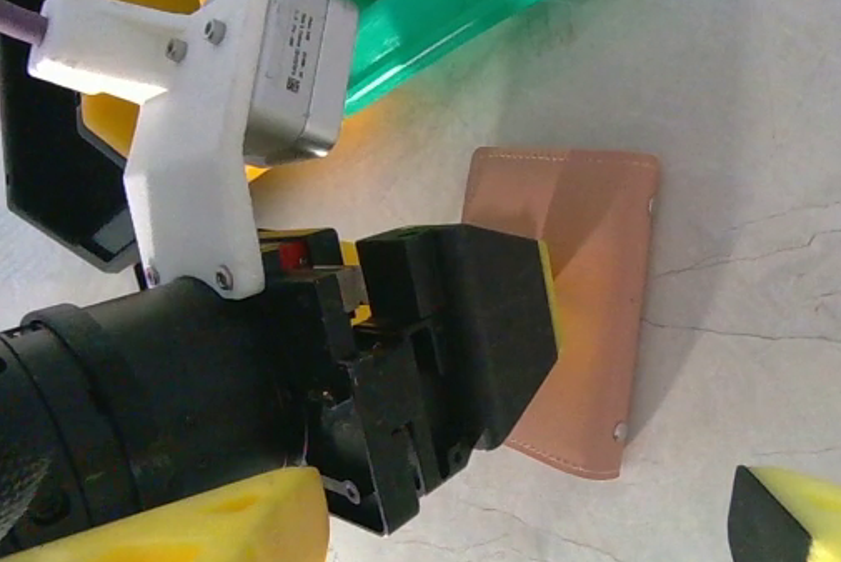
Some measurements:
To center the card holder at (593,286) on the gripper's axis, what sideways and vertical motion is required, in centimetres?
right 2.2, down 2.8
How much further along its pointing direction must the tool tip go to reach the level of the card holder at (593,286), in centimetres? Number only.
11.3
